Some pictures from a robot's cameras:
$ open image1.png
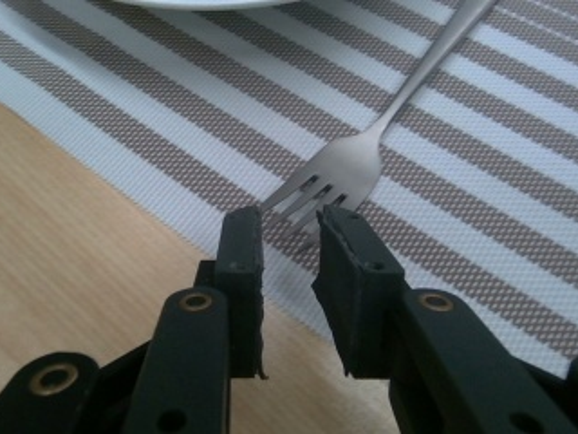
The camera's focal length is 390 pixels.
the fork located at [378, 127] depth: 151 millimetres
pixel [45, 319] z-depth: 118 millimetres
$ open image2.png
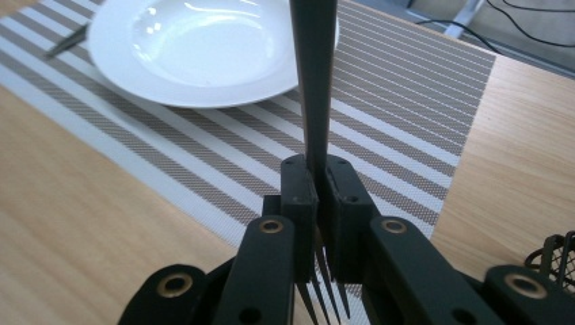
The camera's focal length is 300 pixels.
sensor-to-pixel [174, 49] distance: 276 millimetres
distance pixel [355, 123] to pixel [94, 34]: 227 millimetres
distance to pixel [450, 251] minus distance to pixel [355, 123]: -55 millimetres
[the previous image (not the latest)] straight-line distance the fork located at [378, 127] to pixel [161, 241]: 90 millimetres
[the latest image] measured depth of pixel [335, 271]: 82 millimetres
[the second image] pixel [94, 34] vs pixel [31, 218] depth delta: 50 millimetres
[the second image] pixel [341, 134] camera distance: 237 millimetres
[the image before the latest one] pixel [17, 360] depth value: 113 millimetres
